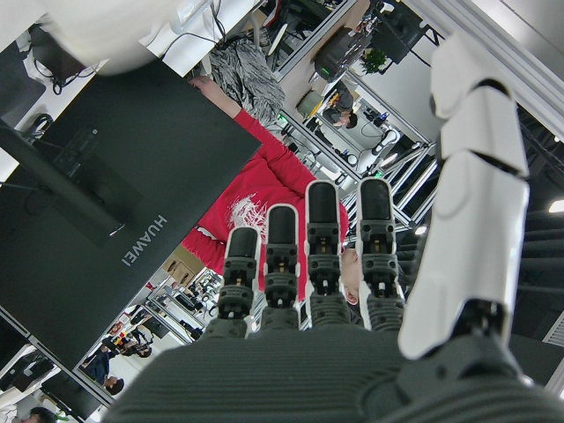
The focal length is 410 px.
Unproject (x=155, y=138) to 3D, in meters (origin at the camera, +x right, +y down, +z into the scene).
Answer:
(-0.227, -0.134, 0.724)

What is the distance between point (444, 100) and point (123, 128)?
0.695m

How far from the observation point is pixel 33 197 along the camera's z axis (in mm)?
727

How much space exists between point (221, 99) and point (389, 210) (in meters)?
1.181

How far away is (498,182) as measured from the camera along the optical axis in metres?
0.098

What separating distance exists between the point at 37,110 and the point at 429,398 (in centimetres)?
95.4

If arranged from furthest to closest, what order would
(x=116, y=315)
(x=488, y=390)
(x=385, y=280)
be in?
(x=116, y=315), (x=385, y=280), (x=488, y=390)

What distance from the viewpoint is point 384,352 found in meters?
0.102

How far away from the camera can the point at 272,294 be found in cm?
19.5

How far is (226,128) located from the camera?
2.381 feet

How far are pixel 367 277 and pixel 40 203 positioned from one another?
0.712 m

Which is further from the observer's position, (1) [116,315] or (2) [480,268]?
(1) [116,315]

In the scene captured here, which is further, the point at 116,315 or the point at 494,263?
the point at 116,315

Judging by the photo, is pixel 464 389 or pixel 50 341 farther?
pixel 50 341

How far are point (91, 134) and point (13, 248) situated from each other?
247 millimetres

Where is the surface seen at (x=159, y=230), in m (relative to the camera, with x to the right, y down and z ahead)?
(-0.217, 0.028, 0.713)

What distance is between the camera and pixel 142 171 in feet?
2.362

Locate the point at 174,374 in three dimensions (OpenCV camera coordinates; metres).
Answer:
(-0.026, 0.038, 0.097)

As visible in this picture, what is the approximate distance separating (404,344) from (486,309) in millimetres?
22

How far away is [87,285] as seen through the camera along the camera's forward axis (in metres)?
0.714

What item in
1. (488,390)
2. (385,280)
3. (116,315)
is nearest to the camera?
(488,390)

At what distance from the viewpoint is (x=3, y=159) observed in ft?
2.804

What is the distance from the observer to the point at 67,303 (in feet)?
2.348
